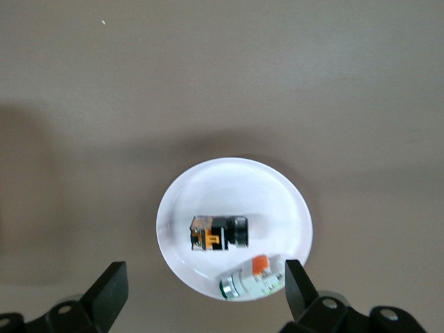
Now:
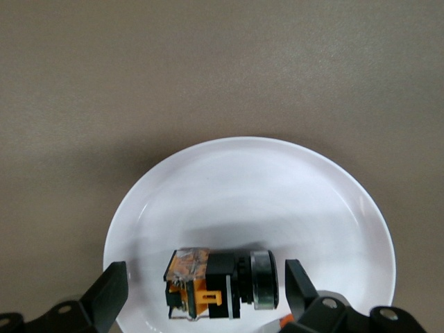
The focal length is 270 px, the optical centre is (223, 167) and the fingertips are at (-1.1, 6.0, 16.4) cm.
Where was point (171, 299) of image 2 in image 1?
[193, 239]
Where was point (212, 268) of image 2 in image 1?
[214, 224]
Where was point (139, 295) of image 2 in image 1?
[173, 241]
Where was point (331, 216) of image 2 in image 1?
[281, 201]
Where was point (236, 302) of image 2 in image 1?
[226, 241]
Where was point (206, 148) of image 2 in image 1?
[214, 162]
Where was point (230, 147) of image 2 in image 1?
[227, 162]
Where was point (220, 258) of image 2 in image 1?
[219, 219]
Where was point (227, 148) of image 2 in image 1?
[225, 162]
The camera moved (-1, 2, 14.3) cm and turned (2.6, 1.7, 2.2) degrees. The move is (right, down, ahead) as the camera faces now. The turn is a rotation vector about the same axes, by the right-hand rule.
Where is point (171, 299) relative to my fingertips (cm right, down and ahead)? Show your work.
In image 1: (193, 239)
Lens distortion: small
Without the rotation = (193, 239) rotated by (-2.6, -1.7, -2.2) degrees = (187, 254)
Parallax in y = 254 - 299 = -45 px
Pixels from centre = 254 - 167 = 87 px
Depth = (focal length * move down - pixels from centre * move ahead) / parallax = (270 * 2 - 87 * 14.3) / (-45) = (540 - 1244.1) / (-45) = -704.1 / (-45) = 15.6 cm
Right of the camera = (x - centre x) * depth / focal length = (171 - 223) * 15.6 / 270 = -3.0 cm
Down from the camera = (y - centre y) * depth / focal length = (299 - 167) * 15.6 / 270 = 7.6 cm
From the fingertips = (right, down, depth) - fingertips = (-3.0, 7.6, 15.6) - (-1.1, 6.0, 16.4) = (-1.9, 1.6, -0.8) cm
Between the fingers? maybe
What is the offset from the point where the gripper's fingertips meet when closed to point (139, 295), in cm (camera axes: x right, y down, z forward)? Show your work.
In image 1: (173, 241)
Lens distortion: small
Without the rotation = (173, 241) rotated by (-2.6, -1.7, -2.2) degrees = (167, 257)
Parallax in y = 257 - 295 = -38 px
Pixels from centre = 257 - 167 = 90 px
Depth = (focal length * move down - pixels from centre * move ahead) / parallax = (270 * 2 - 90 * 14.3) / (-38) = (540 - 1287) / (-38) = -747 / (-38) = 19.7 cm
Right of the camera = (x - centre x) * depth / focal length = (139 - 223) * 19.7 / 270 = -6.1 cm
Down from the camera = (y - centre y) * depth / focal length = (295 - 167) * 19.7 / 270 = 9.3 cm
From the fingertips = (right, down, depth) - fingertips = (-6.1, 9.3, 19.7) - (-1.1, 6.0, 16.4) = (-5.0, 3.3, 3.3) cm
Between the fingers? no
